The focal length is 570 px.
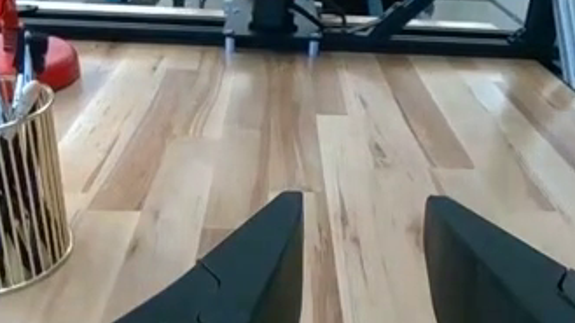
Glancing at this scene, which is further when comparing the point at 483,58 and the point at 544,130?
the point at 483,58

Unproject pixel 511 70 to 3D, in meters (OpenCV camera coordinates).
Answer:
(0.289, -0.117, 0.707)

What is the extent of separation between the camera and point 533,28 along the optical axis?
28.60 inches

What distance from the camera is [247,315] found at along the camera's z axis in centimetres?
6.3

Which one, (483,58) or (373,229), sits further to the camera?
(483,58)

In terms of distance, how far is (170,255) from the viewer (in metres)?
0.367

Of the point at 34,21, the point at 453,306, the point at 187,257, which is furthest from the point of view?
the point at 34,21

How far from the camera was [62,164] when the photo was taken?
46.1cm

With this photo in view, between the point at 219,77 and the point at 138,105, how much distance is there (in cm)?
11.0

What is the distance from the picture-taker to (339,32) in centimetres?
72.9

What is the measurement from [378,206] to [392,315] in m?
0.112

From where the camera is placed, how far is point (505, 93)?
0.632 m

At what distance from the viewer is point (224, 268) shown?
74 millimetres

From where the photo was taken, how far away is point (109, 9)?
2.651 feet

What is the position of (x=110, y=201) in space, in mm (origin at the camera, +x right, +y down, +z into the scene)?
(-126, 28, 418)

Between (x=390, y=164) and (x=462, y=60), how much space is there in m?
0.325

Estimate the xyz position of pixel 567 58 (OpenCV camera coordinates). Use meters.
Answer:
(0.348, -0.128, 0.674)

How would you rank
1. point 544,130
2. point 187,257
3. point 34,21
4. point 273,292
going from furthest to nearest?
point 34,21
point 544,130
point 187,257
point 273,292

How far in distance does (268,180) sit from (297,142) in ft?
0.235

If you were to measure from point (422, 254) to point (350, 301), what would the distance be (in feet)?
0.225

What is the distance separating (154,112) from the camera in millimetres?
554

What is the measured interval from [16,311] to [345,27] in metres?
0.564

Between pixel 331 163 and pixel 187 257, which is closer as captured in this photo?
pixel 187 257
